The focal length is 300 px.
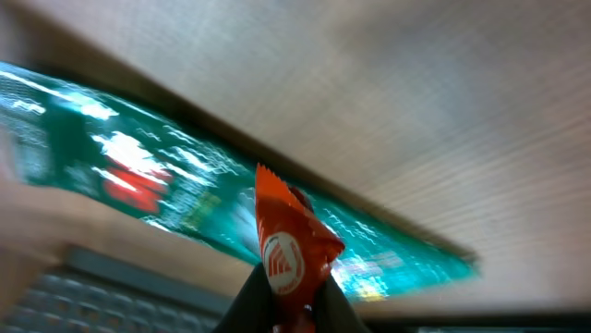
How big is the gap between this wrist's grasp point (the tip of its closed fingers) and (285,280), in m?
0.023

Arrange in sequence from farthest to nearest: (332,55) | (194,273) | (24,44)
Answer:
(194,273) > (24,44) > (332,55)

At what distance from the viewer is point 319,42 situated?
0.326 feet

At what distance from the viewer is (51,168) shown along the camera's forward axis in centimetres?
18.9

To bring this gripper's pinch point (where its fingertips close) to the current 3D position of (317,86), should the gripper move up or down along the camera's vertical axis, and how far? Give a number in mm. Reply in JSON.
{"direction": "up", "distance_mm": 65}

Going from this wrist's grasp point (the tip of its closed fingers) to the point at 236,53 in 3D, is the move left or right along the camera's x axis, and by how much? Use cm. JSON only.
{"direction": "left", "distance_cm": 2.0}

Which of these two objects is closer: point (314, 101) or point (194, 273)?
point (314, 101)

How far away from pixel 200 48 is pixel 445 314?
34.8cm

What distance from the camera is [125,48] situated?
0.390ft

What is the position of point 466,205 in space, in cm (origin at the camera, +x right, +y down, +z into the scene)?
(9.1, 2.1, 15.5)

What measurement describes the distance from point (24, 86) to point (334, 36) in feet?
0.465

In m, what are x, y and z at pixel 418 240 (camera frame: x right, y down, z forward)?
(0.079, 0.047, 0.187)

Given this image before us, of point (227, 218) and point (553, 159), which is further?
point (227, 218)

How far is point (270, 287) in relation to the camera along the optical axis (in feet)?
0.247

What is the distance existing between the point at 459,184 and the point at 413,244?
0.057m

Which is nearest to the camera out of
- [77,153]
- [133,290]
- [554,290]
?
[77,153]

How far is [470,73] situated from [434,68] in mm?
11

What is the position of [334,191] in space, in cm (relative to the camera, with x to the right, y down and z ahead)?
(2.4, 1.5, 17.1)

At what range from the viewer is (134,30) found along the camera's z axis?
0.111 metres

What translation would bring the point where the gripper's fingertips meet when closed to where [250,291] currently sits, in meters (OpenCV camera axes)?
(-0.010, -0.005, -0.023)

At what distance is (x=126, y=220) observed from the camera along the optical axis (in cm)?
29.3

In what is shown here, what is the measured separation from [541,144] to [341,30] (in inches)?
3.52

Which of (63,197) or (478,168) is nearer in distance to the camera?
(478,168)

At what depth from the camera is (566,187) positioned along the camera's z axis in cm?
12.9

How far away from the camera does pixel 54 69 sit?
13.8 centimetres

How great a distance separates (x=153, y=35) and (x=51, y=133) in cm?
9.7

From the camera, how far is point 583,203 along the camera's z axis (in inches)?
5.31
